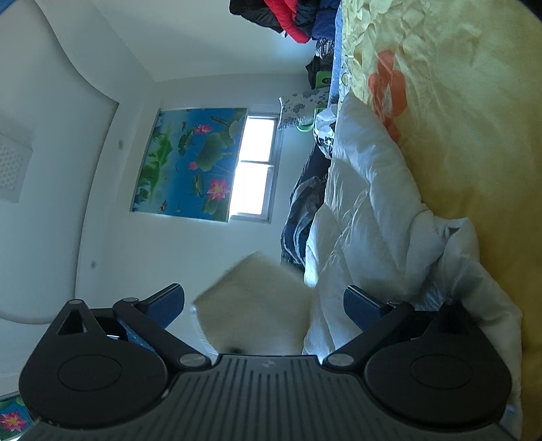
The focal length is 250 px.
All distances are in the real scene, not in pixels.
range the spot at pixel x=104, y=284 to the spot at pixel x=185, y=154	1.73 m
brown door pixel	Not in this picture
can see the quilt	YES
